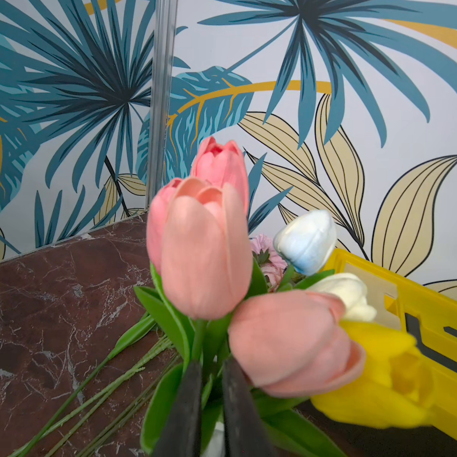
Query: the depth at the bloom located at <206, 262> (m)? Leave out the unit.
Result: 0.079
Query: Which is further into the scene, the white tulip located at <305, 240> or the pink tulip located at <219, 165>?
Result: white tulip
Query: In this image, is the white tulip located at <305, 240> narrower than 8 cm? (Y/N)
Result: Y
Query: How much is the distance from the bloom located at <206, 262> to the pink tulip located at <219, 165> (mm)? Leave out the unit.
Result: 63
